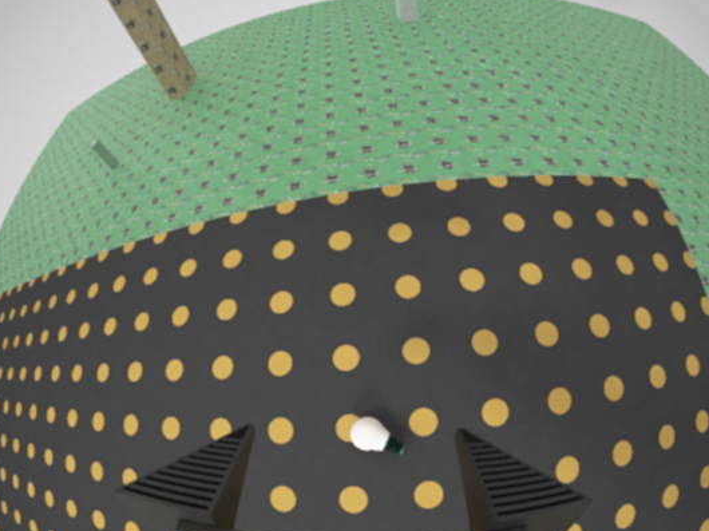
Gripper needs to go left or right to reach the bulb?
right
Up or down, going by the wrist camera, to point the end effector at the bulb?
down
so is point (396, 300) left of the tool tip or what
nope
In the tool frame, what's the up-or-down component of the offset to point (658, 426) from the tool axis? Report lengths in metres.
0.084 metres down
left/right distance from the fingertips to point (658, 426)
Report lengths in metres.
0.276 metres right
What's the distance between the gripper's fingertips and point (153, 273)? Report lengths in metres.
0.344 metres
